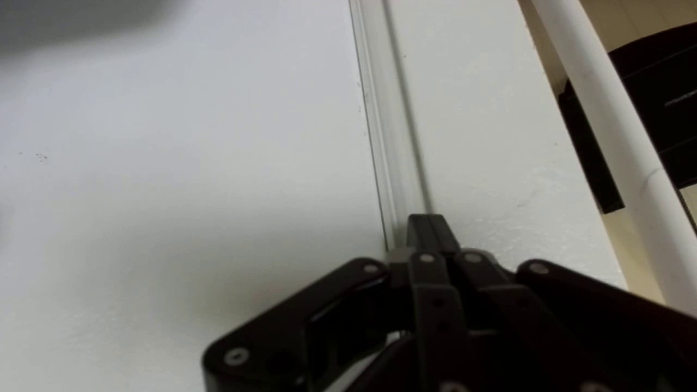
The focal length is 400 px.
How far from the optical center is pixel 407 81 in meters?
0.20

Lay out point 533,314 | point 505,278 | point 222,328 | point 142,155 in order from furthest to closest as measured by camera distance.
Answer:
point 142,155 → point 222,328 → point 505,278 → point 533,314

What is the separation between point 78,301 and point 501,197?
19.6 centimetres

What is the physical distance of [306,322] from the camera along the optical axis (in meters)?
0.10

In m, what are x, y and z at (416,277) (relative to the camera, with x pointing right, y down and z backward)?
(0.019, 0.023, -0.115)

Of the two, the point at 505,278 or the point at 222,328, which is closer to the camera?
the point at 505,278

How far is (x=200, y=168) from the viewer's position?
0.20 m

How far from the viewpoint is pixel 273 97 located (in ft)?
0.70

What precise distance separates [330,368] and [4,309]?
0.17 m

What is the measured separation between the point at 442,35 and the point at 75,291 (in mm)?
219

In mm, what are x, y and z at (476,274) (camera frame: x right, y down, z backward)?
(37, 23, -119)

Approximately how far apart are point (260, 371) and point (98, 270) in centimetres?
14.3

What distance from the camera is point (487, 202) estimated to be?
175 millimetres

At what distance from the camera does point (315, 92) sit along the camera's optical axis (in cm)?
21.2

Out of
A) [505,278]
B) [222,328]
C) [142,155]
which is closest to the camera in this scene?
[505,278]

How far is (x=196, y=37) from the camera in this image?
0.24m

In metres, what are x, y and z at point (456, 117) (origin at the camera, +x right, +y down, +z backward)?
(0.051, -0.039, -0.193)

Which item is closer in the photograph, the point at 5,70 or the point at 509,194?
the point at 509,194

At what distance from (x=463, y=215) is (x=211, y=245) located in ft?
0.38

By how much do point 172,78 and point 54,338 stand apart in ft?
0.47

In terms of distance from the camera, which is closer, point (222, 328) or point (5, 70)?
point (222, 328)

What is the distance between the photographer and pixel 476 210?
174mm

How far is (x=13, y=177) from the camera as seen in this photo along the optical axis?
0.21 m
